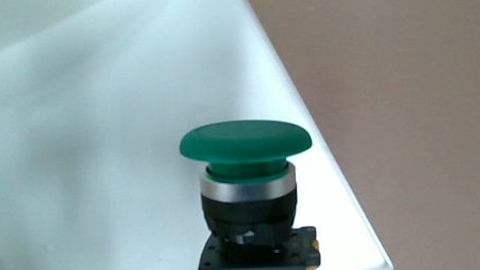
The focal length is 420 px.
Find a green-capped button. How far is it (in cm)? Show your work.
Position in the image: (243, 150)
Edge pixels: (180, 151), (302, 151)
Span in the image = 302 - 180 = 122 px
True span ≈ 3.6 cm
Depth = focal length × true span / span in the image = 420 × 3.6 / 122 = 12.4 cm
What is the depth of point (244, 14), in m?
0.297
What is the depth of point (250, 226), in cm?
11.9
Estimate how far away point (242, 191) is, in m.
0.115
